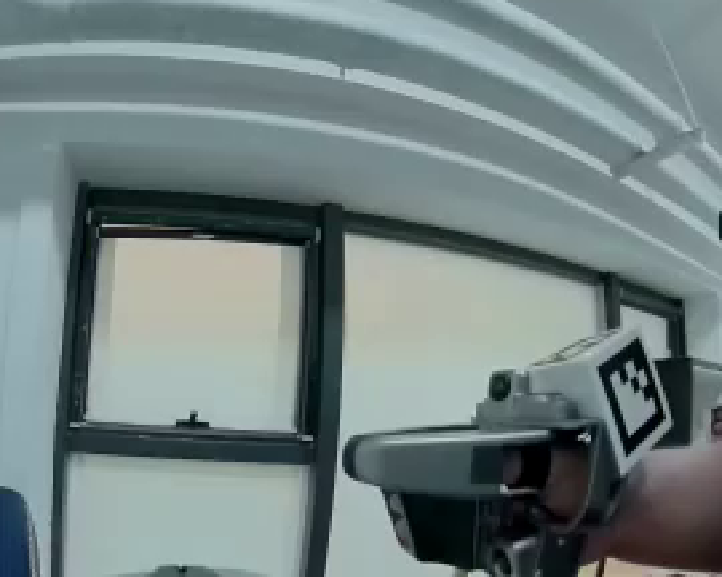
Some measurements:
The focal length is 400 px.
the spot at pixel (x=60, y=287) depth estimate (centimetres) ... 101.1
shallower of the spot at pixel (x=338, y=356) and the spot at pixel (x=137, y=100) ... spot at pixel (x=137, y=100)
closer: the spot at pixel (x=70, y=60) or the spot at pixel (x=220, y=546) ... spot at pixel (x=70, y=60)
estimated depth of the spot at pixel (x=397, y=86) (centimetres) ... 139.6
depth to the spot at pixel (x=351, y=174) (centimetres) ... 144.4
